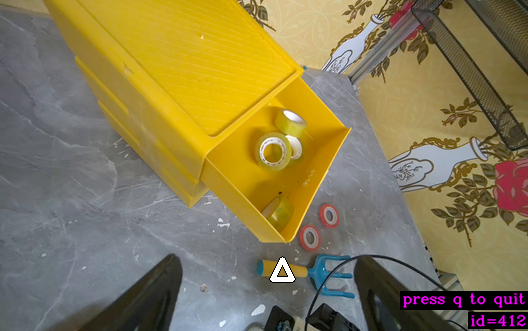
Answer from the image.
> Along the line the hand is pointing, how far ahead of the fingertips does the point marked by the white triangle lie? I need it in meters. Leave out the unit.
0.160
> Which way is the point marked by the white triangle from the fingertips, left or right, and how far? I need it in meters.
right by 0.032
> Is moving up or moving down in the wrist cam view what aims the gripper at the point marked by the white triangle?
down
